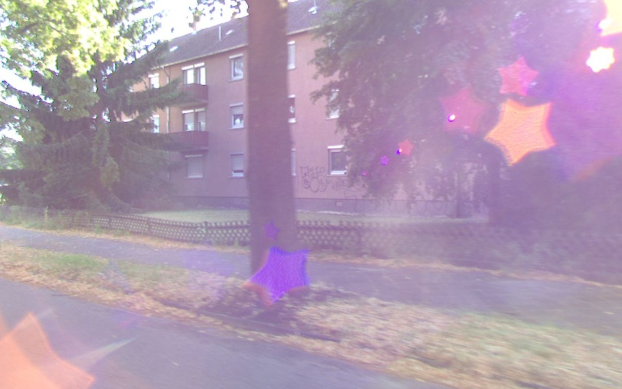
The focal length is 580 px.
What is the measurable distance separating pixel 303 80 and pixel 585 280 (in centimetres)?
2321

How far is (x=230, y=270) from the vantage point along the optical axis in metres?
10.3

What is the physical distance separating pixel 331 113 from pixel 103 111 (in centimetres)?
1262

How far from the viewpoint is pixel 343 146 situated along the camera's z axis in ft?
40.7

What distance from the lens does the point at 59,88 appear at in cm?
2804

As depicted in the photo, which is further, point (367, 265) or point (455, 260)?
point (367, 265)

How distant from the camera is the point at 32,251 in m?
14.2

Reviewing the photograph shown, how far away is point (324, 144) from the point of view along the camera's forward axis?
2890 cm

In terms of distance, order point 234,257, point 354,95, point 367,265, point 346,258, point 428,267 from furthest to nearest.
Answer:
point 354,95
point 234,257
point 346,258
point 367,265
point 428,267

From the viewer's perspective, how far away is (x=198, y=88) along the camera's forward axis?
35099mm

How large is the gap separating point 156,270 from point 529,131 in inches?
309

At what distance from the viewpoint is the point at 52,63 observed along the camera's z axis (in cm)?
2035

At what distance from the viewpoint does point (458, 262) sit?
955 cm

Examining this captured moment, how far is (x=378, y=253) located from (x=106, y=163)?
2220 centimetres

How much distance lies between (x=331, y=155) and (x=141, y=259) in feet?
56.9

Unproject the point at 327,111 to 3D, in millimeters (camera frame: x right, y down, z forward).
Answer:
(842, -4016, 28820)

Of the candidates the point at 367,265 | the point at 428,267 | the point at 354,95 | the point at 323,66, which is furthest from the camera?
the point at 323,66

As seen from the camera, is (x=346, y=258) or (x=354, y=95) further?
(x=354, y=95)

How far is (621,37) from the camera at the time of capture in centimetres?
982

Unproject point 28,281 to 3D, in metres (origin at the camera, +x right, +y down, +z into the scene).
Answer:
(-4.85, 1.44, 10.24)

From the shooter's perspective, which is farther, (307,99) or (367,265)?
(307,99)

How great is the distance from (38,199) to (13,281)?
61.6 feet

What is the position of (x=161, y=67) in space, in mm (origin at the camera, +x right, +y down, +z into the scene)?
(-8900, -7378, 34972)
